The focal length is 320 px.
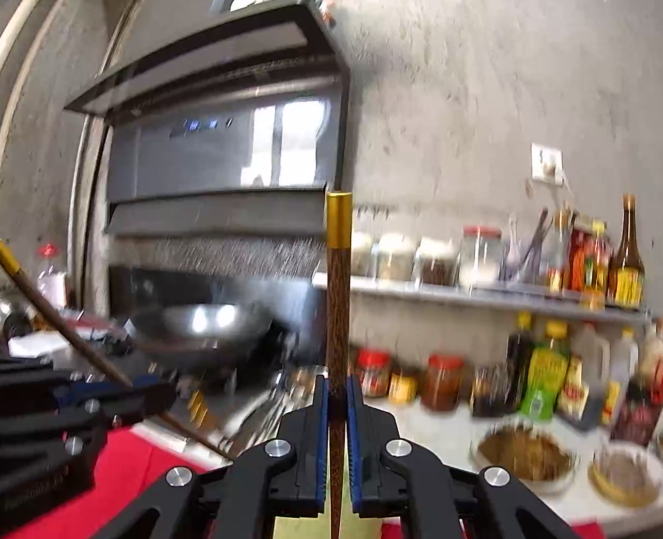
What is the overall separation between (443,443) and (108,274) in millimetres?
1309

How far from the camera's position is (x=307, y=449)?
0.078 m

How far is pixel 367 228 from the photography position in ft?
2.547

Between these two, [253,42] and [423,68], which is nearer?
[253,42]

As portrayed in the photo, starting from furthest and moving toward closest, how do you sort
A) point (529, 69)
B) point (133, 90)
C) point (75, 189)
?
point (75, 189), point (133, 90), point (529, 69)

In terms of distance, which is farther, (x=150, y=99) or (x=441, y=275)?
(x=150, y=99)

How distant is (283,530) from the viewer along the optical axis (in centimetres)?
25.9

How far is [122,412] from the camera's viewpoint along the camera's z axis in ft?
0.345

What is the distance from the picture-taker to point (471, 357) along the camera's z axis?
2.330 ft

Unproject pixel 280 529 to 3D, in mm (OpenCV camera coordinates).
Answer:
(-58, 282, 260)

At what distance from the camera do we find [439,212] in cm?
72.6

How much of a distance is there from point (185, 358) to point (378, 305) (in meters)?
0.464

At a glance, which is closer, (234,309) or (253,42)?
(253,42)

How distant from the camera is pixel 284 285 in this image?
0.841m

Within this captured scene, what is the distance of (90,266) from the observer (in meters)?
1.123

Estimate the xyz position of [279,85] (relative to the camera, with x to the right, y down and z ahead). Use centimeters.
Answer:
(-13.9, -49.5, 74.1)

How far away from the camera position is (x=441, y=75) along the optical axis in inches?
27.43

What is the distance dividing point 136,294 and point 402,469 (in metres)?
1.216

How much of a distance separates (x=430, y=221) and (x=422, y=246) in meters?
0.110

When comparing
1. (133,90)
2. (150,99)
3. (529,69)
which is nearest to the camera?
(529,69)

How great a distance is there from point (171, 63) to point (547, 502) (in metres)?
1.233

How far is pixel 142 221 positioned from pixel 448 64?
3.478ft

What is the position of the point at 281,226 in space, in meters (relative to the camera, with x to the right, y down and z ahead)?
(-0.128, -0.111, 0.802)
